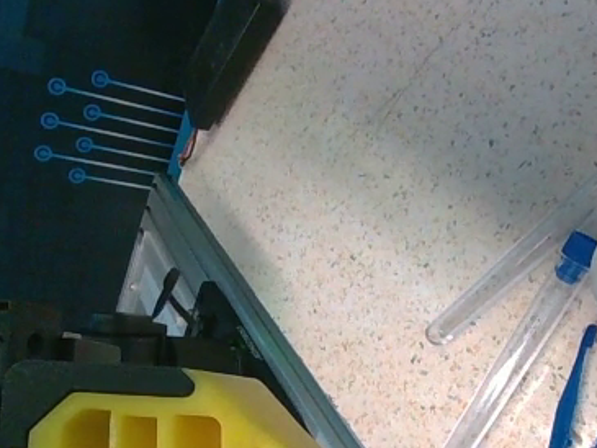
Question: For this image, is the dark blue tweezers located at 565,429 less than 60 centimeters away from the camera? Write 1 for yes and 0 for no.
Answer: 1

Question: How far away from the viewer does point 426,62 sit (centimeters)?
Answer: 38.4 centimeters

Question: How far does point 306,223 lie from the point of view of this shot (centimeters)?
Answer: 46.9 centimeters

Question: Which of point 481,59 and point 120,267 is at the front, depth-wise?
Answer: Point 481,59

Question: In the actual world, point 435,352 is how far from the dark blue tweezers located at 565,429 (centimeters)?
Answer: 8.8 centimeters

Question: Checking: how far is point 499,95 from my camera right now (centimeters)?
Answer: 33.2 centimeters

